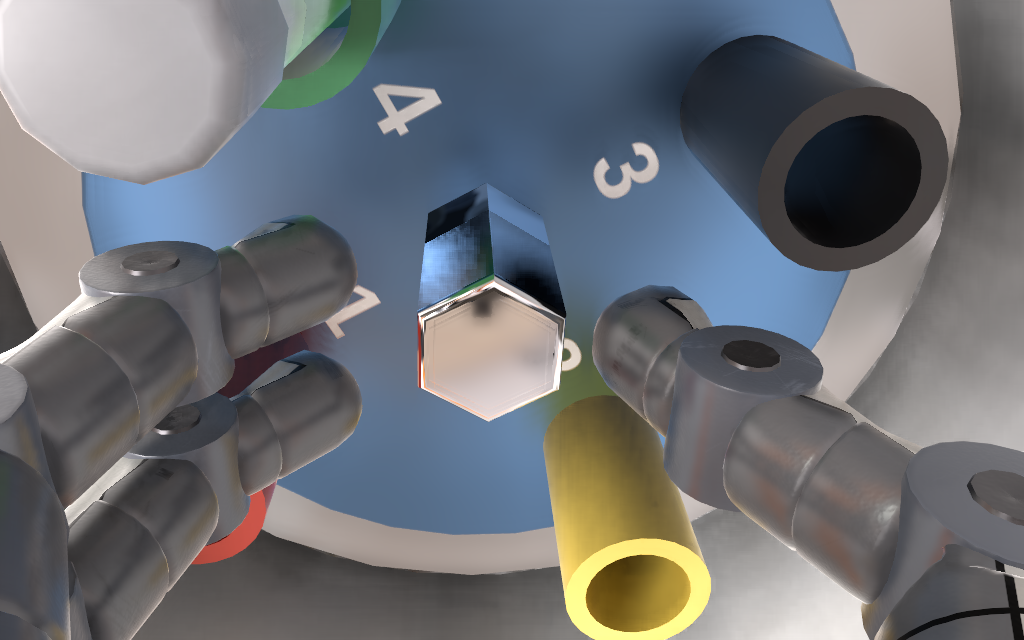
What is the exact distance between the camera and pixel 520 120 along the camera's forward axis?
16.6 centimetres

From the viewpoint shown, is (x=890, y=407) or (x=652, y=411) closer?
(x=652, y=411)

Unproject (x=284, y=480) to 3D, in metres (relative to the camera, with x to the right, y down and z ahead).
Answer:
(-0.057, 0.040, 0.205)

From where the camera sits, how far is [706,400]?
102 mm

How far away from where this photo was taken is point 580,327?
0.189 m

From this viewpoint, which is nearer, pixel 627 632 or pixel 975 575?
pixel 975 575

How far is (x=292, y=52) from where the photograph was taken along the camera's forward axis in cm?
8.6

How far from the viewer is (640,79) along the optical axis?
16.4 centimetres

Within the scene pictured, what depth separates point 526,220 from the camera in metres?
0.164

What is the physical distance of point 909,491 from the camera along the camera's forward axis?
8.2cm

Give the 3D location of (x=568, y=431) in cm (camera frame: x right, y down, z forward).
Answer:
(1.3, 2.6, 19.1)

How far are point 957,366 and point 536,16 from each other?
123mm

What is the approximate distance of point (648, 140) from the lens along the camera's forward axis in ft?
0.556

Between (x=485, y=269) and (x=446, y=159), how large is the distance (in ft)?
0.150

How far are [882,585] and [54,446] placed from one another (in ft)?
0.278

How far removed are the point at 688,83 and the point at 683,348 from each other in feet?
0.254

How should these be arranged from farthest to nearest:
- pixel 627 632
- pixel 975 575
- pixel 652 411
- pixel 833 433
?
pixel 627 632, pixel 652 411, pixel 833 433, pixel 975 575

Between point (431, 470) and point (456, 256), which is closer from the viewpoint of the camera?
point (456, 256)

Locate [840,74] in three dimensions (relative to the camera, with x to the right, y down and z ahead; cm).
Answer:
(5.0, -3.8, 12.5)

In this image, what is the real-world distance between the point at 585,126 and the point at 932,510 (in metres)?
0.109

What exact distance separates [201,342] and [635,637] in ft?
0.363

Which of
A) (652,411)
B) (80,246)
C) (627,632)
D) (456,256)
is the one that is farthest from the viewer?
(80,246)

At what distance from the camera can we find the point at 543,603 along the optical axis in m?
0.230
